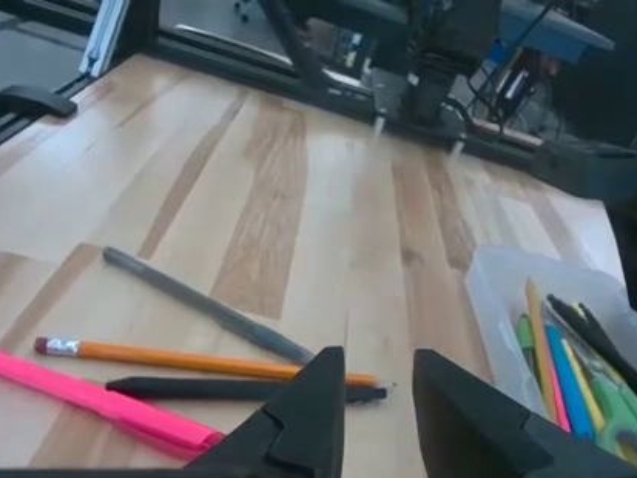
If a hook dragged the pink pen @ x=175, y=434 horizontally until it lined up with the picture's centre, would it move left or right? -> right
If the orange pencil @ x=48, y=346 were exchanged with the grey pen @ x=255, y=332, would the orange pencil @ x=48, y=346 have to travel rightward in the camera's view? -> yes
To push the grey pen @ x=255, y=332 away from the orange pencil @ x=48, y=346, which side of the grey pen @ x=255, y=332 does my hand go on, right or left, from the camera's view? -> left
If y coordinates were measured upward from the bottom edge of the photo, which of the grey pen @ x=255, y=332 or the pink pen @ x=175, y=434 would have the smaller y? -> the pink pen
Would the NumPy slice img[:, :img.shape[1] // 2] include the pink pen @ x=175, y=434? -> yes
